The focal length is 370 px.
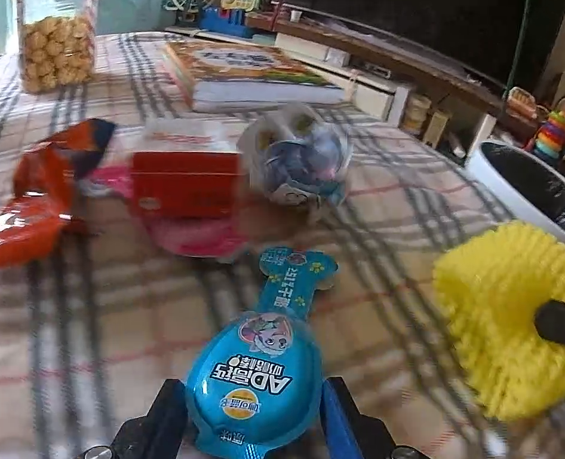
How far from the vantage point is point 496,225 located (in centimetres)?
24.9

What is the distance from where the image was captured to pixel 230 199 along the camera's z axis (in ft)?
0.542

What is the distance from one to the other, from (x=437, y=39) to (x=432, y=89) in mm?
249

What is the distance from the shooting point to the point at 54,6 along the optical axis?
0.279 m

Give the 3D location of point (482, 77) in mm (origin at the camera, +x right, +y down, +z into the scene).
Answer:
(841, -674, 1304)

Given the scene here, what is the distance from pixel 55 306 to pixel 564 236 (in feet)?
1.193

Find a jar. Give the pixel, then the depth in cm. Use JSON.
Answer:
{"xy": [57, 21], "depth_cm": 28.7}

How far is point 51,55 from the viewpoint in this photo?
1.001 feet

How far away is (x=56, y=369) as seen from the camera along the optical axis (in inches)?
4.50

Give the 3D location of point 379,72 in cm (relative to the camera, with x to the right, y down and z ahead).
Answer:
(41.1, -67.3, 142.3)

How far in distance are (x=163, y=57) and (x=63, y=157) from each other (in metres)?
0.341

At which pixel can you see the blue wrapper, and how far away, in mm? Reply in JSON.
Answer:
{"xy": [254, 379], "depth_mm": 106}

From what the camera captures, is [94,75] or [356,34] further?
[356,34]

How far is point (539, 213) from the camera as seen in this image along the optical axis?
0.865 feet

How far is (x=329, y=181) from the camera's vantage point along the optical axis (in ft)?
0.620

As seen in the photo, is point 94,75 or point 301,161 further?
point 94,75

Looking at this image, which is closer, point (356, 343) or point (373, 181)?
point (356, 343)

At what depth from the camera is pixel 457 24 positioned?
121.3 centimetres

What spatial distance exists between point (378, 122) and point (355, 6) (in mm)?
1389
